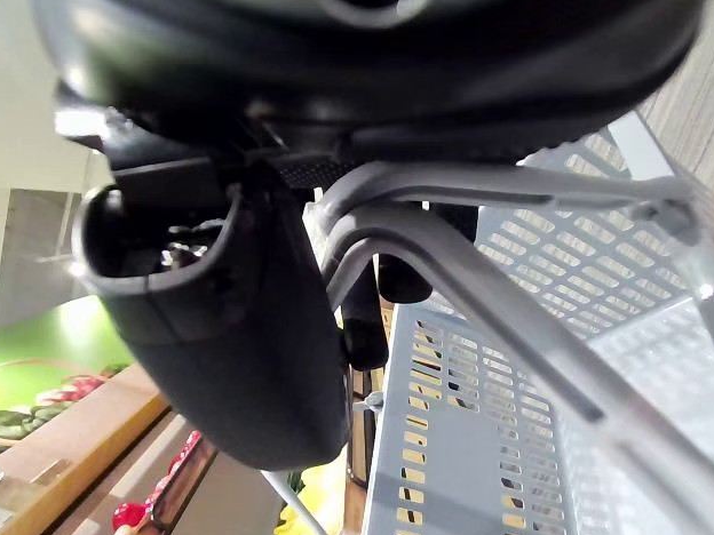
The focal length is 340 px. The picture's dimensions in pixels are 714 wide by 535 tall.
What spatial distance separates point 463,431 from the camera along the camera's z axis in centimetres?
28.8

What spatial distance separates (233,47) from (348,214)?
0.120 feet

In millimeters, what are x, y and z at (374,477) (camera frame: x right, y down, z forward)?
(13, 149, 247)

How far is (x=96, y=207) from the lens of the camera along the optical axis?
0.180 ft

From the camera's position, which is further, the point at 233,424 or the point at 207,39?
the point at 233,424

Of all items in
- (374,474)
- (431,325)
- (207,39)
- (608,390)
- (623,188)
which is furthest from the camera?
(431,325)

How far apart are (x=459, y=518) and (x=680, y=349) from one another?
19.8 centimetres

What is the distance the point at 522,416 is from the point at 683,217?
26.5 cm

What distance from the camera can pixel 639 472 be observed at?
0.203 ft

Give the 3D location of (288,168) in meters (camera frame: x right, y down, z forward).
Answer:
(-0.013, -0.019, 0.067)

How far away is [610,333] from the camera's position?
0.951 ft

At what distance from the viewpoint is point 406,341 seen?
318 mm

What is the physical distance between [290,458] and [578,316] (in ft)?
0.974

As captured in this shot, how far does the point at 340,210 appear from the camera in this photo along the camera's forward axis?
74 mm

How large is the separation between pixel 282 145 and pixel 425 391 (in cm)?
28.0

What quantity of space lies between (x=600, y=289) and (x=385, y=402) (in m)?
0.193

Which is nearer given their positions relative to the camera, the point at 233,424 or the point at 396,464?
the point at 233,424

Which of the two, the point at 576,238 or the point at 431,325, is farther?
the point at 431,325

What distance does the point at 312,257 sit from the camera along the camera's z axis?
6.7 centimetres

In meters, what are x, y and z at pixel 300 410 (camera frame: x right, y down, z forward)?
(-0.011, 0.029, 0.070)

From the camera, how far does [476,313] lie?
71mm

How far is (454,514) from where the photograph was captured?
0.252m

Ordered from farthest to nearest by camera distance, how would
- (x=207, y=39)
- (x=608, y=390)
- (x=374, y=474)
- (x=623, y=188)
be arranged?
(x=374, y=474) > (x=623, y=188) > (x=608, y=390) > (x=207, y=39)
